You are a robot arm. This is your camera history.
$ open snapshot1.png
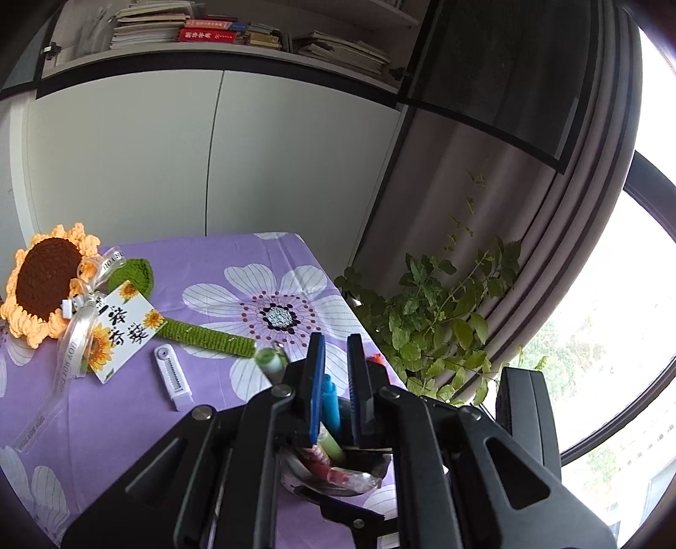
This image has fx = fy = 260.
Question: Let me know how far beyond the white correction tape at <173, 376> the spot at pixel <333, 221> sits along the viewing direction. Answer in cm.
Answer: 63.1

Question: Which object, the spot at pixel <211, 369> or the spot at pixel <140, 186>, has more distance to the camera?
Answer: spot at pixel <140, 186>

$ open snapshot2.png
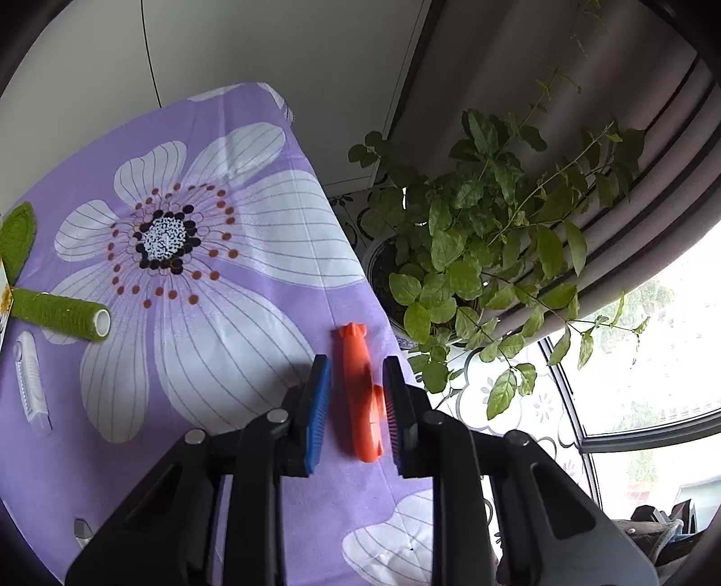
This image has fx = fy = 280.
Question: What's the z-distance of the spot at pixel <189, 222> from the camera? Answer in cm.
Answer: 15.0

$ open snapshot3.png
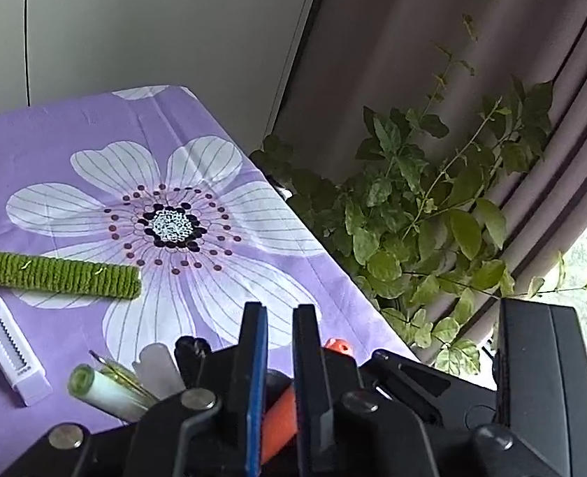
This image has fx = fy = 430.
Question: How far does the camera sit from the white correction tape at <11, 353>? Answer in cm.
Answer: 21.1

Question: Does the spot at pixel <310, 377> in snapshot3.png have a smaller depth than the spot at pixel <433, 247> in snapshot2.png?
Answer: Yes.

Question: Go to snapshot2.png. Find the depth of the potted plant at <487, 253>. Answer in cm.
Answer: 37.6

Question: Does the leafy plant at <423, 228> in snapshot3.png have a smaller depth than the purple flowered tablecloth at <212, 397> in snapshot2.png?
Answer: No.

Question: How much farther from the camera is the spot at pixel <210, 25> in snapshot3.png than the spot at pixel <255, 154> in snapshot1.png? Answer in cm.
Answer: 11.4

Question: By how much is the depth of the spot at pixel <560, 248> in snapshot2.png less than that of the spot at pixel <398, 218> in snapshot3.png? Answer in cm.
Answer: 27.2

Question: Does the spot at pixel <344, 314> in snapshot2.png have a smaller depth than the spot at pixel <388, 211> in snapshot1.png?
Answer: Yes.

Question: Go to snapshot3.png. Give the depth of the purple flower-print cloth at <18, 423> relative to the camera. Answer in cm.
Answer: 19.6

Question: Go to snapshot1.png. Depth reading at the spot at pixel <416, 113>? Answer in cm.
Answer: 70.1

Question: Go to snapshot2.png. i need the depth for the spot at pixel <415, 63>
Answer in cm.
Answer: 49.2

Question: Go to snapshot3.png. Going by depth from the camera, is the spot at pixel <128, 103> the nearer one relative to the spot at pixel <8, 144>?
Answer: No.

